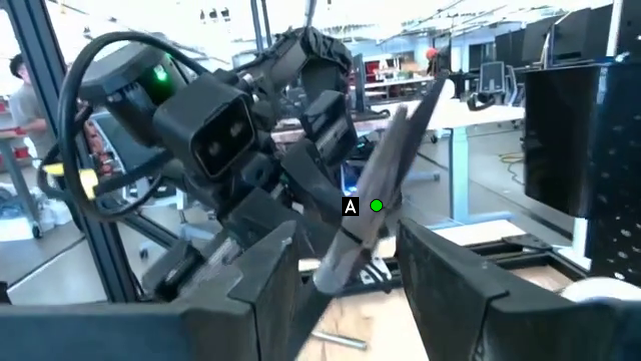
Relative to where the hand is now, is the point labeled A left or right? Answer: right
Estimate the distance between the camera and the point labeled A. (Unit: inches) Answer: 5.0
